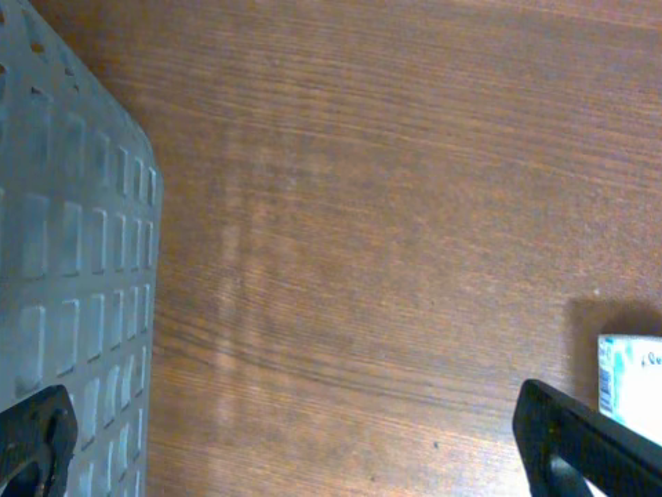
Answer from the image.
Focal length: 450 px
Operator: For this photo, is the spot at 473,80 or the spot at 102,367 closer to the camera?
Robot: The spot at 102,367.
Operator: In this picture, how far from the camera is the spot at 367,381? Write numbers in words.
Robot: Three hundred two millimetres.
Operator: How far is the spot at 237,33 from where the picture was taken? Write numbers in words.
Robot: Three hundred twelve millimetres.
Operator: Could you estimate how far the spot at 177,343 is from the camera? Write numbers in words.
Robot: Three hundred five millimetres.
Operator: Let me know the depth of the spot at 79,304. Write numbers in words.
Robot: One hundred eighty-three millimetres.
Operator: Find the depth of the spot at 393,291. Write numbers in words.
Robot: Three hundred four millimetres.
